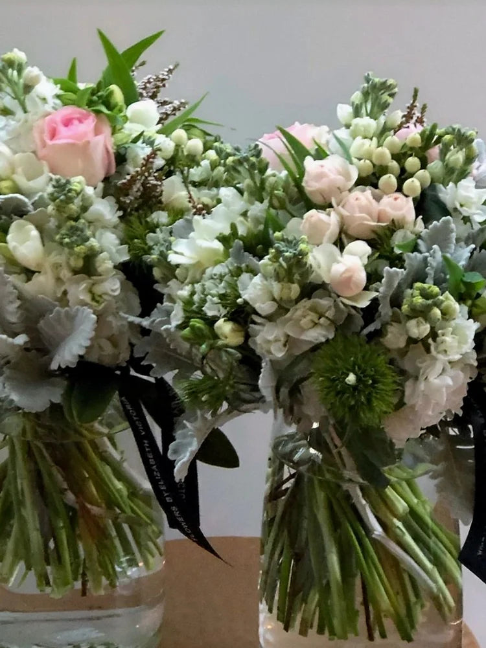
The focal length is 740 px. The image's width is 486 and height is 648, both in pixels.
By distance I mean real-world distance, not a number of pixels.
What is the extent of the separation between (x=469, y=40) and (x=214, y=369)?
2.33 ft

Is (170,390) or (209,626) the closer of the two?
(170,390)

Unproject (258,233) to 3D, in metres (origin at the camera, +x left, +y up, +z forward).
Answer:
(-0.01, 0.06, 0.52)

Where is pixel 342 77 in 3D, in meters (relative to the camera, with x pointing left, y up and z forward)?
(-0.14, 0.34, 1.02)

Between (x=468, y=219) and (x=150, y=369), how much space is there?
0.92 feet

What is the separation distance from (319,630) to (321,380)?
0.86 ft

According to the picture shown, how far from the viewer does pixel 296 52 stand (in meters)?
1.01

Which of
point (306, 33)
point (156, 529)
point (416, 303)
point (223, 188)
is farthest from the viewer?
point (306, 33)

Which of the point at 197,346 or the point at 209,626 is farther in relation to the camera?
the point at 209,626

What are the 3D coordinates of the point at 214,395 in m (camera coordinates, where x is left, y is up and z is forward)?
(0.02, -0.05, 0.53)

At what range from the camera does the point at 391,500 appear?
614 mm

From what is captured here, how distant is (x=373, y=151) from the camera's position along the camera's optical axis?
1.71ft

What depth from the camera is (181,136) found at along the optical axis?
0.64 m

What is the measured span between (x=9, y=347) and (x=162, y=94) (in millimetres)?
562

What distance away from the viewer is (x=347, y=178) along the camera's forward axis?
51 cm

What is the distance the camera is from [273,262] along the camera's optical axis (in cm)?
47

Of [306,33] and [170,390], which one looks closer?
[170,390]

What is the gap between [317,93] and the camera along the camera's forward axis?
3.38 ft

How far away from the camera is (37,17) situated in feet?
3.32

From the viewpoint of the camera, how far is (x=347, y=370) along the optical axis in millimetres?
474

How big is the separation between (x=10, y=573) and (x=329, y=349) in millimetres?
394

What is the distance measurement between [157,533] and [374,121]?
43 cm

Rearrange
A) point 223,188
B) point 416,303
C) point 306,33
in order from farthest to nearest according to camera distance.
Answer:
point 306,33 > point 223,188 > point 416,303
